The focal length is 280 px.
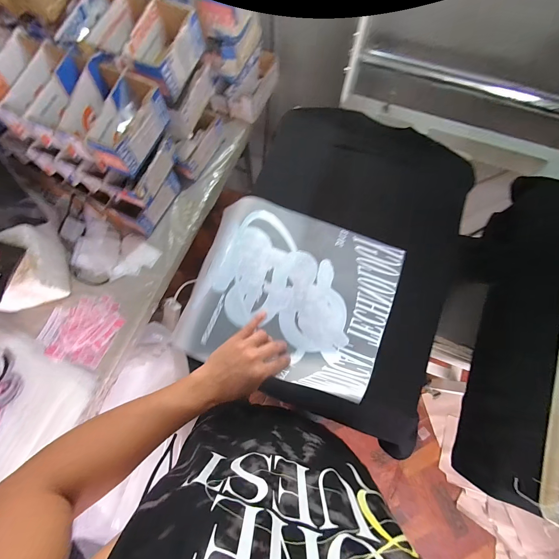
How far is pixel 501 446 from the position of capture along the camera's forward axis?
471 mm

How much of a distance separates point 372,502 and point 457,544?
1.32 m

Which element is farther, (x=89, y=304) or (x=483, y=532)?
(x=483, y=532)

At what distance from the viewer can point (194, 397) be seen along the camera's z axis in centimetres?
36.8

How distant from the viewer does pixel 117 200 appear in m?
0.60

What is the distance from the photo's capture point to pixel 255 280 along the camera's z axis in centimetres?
51.4

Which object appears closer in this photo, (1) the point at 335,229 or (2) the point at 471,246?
(1) the point at 335,229

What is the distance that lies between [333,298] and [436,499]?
1.23m

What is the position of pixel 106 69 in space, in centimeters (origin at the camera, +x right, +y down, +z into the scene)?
(-32.9, -39.4, 53.5)

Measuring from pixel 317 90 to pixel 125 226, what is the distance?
2.292 ft

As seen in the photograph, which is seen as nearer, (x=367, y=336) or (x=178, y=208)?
(x=367, y=336)

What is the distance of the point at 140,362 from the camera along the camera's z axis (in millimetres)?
671

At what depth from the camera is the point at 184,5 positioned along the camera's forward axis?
23.68 inches

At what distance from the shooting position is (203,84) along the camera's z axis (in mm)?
652

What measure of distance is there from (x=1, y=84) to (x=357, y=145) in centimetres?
70.4

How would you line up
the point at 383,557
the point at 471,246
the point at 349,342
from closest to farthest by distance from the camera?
the point at 383,557, the point at 349,342, the point at 471,246

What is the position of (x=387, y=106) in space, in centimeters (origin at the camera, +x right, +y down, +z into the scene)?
(27.7, -44.6, 76.5)

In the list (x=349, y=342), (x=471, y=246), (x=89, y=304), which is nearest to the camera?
(x=349, y=342)

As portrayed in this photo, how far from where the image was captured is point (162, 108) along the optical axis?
545 millimetres

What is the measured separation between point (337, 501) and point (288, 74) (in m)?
1.02

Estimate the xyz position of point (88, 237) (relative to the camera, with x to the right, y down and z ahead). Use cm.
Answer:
(-47.4, -10.3, 67.4)

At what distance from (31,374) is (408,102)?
1171 millimetres

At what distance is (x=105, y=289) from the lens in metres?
0.64
